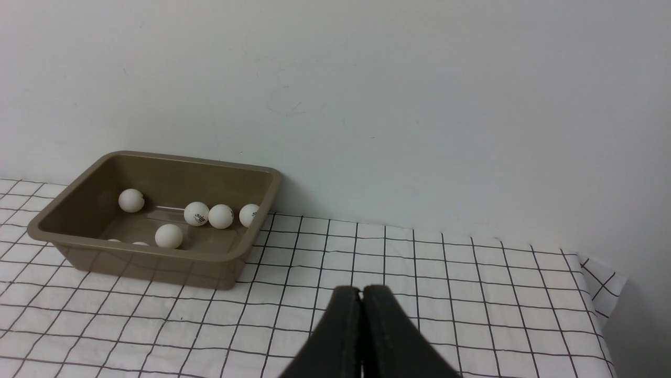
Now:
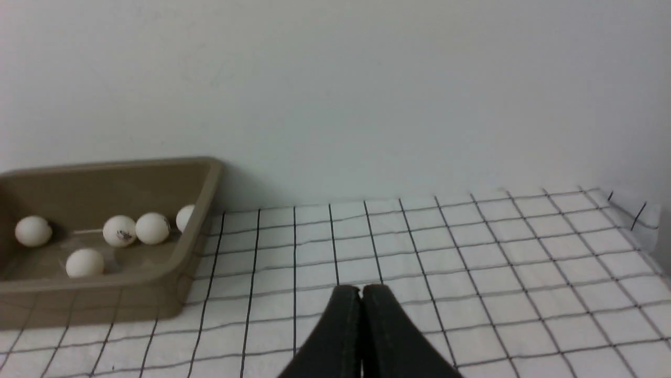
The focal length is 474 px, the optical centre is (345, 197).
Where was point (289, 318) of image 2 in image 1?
[310, 308]
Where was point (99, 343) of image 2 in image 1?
[173, 298]
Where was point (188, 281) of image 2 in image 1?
[242, 264]
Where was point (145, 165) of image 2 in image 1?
[223, 168]
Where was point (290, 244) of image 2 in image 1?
[321, 250]
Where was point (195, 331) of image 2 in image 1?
[242, 303]
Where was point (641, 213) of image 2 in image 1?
[609, 281]
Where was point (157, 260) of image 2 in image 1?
[219, 241]
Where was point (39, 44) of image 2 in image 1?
[165, 70]
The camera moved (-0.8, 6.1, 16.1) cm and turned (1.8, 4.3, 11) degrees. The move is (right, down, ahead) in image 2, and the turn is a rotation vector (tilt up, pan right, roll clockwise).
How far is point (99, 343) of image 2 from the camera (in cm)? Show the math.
Match in image 1: (173, 298)
Lens distortion: small
Corrected for the turn = (173, 298) rotated by (-1.8, -4.3, -11) degrees = (155, 353)
Disparity in x = 155 − 99 = 56 px
Pixels from centre = 155 − 345 = -190 px
Depth = (focal length × move right − pixels from centre × move ahead) / disparity = (474 × (-0.8) − (-190) × 16.1) / 56 = (-379.2 − (-3059)) / 56 = 2679.8 / 56 = 47.9 cm
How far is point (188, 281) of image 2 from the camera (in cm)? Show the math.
Match in image 1: (242, 264)
Lens distortion: small
Corrected for the turn = (242, 264) rotated by (-1.8, -4.3, -11) degrees = (220, 303)
Disparity in x = 220 − 188 = 32 px
Pixels from centre = 220 − 345 = -125 px
Depth = (focal length × move right − pixels from centre × move ahead) / disparity = (474 × (-0.8) − (-125) × 16.1) / 32 = (-379.2 − (-2012.5)) / 32 = 1633.3 / 32 = 51.0 cm
